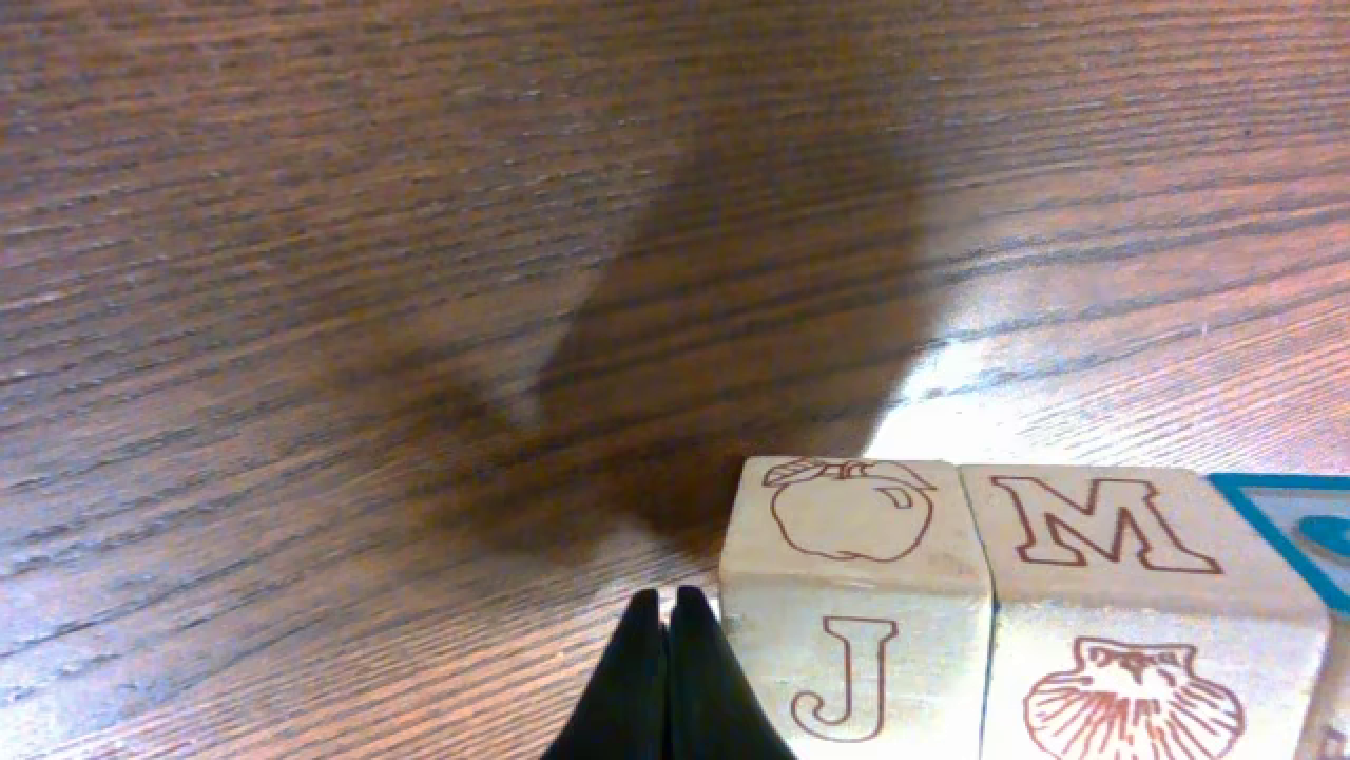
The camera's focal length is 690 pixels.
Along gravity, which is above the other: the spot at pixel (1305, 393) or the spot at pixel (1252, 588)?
The spot at pixel (1252, 588).
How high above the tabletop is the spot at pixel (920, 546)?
About 31 mm.
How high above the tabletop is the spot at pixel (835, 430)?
About 0 mm.
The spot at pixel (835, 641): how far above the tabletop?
About 32 mm.
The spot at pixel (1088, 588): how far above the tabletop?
About 45 mm.
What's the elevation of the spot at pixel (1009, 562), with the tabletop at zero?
About 38 mm.
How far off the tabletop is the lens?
About 86 mm.
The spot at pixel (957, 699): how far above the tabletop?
About 40 mm.
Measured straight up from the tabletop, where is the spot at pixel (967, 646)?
About 40 mm.
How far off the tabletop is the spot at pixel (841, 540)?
About 26 mm.
